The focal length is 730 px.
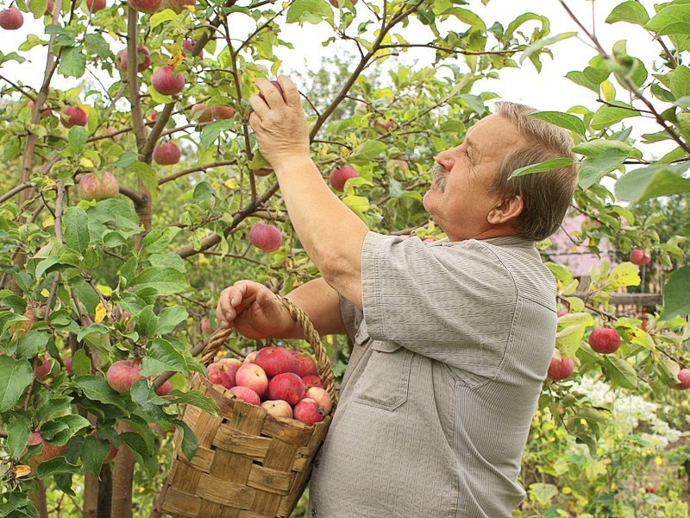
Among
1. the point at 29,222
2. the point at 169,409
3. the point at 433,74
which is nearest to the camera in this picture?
the point at 169,409

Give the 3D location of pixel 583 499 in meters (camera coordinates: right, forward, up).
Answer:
(1.20, 3.70, -1.21)

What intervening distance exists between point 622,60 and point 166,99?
1.67 m

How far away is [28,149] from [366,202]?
1.07 meters

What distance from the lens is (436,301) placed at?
1343 millimetres

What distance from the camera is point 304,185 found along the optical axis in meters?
1.46

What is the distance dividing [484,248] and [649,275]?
8325 millimetres

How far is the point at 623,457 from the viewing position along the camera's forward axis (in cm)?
369

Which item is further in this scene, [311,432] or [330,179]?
[330,179]

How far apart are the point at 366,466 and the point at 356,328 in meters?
0.46

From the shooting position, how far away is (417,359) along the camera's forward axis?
1438 millimetres

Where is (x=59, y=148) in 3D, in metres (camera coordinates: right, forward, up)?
(-0.91, 2.34, 0.35)

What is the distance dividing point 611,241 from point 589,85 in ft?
5.72

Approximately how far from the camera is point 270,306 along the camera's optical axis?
170 centimetres

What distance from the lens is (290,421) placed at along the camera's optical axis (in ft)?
4.53

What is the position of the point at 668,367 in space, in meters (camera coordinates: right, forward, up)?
(0.99, 2.25, -0.33)

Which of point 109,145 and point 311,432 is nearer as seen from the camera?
point 311,432

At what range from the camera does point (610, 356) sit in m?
2.29

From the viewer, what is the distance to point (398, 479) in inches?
55.1

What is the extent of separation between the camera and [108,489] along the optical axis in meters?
2.31

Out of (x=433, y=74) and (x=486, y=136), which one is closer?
(x=486, y=136)

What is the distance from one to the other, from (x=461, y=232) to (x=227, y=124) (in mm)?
582

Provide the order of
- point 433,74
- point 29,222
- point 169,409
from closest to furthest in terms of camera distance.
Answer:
point 169,409 < point 29,222 < point 433,74
